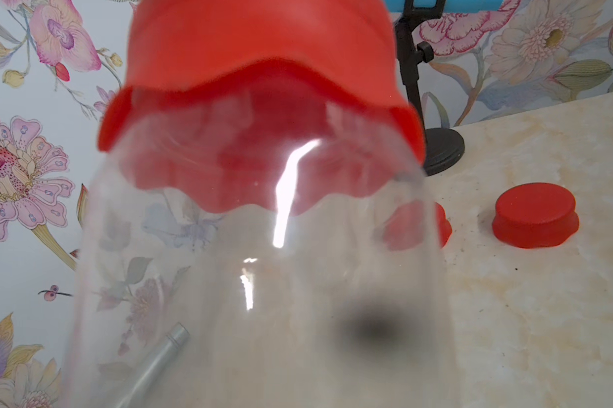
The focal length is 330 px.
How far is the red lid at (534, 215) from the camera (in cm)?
35.6
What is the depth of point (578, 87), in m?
0.525
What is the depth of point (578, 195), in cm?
36.8
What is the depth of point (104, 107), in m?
0.495
